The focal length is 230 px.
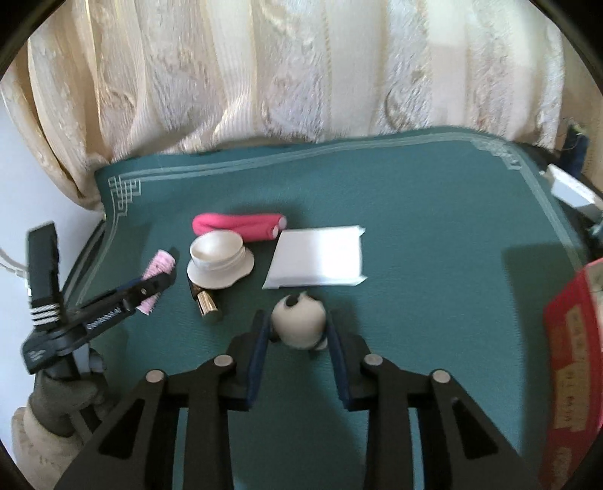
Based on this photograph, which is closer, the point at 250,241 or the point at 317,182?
the point at 250,241

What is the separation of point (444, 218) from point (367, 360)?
17.6cm

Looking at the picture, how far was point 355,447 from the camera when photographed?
0.101 meters

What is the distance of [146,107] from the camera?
22.4cm

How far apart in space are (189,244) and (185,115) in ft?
0.650

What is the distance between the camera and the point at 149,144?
301 millimetres

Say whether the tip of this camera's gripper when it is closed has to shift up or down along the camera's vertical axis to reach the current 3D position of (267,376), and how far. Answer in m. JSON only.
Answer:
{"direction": "down", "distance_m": 0.047}

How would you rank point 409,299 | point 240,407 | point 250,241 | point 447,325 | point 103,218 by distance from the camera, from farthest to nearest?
point 103,218, point 250,241, point 409,299, point 447,325, point 240,407

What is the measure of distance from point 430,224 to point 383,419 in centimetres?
18.5

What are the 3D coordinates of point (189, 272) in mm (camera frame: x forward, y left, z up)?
(196, 98, -14)

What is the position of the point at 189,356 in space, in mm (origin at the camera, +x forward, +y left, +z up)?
(167, 91, -84)

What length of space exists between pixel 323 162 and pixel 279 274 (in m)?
0.188

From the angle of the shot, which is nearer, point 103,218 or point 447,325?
point 447,325

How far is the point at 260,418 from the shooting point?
0.126 m

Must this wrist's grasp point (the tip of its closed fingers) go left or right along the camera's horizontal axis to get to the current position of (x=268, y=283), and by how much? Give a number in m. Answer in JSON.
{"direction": "left", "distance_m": 0.023}

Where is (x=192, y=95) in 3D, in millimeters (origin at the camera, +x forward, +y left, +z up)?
(244, 147, 228)

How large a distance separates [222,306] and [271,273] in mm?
55

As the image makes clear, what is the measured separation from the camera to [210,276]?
0.613ft

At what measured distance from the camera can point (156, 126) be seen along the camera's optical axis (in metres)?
0.259

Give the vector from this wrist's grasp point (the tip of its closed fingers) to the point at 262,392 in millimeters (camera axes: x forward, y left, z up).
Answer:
(9, 25, -56)

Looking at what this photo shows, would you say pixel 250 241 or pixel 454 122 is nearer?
pixel 250 241

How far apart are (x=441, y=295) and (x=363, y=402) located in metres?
0.120

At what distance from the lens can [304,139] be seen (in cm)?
32.4

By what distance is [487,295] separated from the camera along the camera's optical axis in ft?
0.429

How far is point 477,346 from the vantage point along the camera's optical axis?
11.3 centimetres

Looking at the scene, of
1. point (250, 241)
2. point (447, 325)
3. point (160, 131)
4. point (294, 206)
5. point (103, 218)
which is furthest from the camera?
point (103, 218)

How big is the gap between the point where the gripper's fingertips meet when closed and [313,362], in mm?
39
